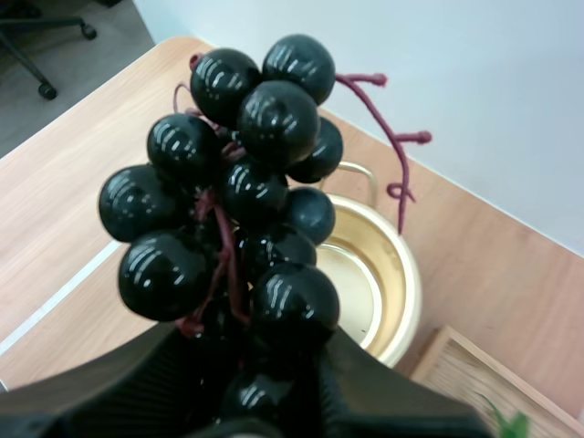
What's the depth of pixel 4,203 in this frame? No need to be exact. I'd say 43 centimeters.
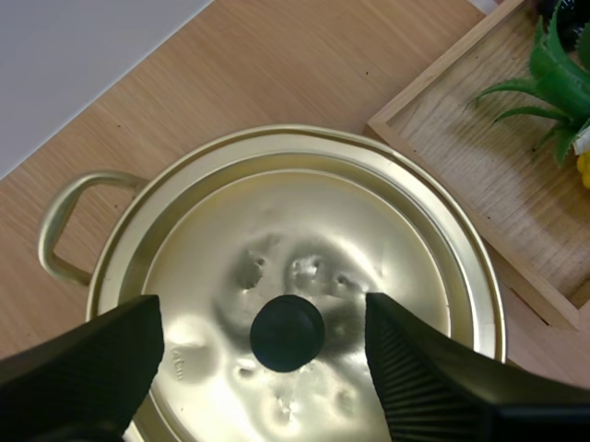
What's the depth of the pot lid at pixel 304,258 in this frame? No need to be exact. I'd say 15 centimeters.
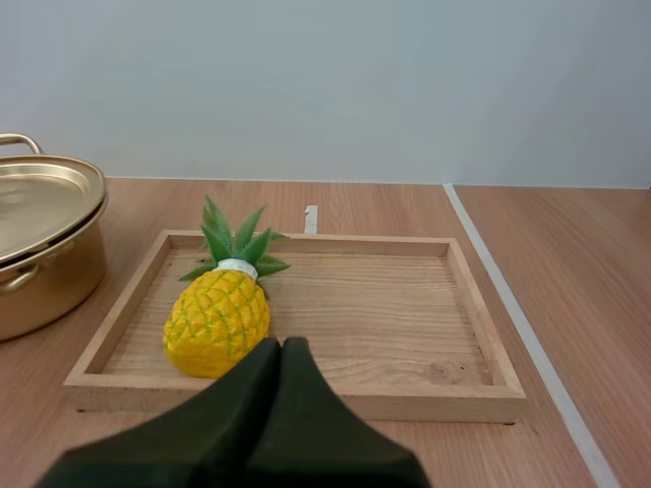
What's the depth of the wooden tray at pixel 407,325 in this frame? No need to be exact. I'd say 28 centimeters.
